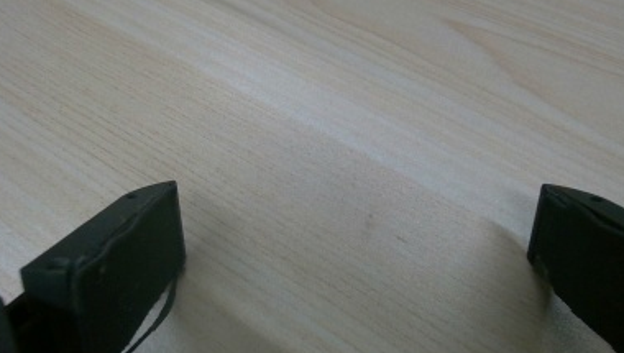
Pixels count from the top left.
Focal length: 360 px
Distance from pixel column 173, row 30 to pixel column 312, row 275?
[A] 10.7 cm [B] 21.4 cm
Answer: A
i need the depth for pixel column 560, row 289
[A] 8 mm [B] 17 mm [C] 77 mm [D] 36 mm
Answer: C
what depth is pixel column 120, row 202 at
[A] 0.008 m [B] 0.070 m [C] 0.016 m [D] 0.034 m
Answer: B
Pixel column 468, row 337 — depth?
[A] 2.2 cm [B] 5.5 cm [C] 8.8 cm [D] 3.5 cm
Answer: C
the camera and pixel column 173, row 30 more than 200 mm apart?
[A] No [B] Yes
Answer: A
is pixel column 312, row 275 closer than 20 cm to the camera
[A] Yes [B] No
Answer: A
